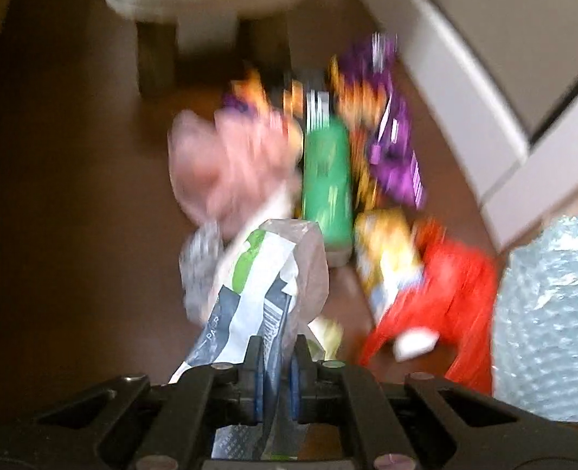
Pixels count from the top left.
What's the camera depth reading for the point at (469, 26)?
409 mm
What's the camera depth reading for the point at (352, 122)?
409 mm
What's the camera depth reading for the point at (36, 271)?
335 mm
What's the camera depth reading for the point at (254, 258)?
133 mm
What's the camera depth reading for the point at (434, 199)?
446 mm
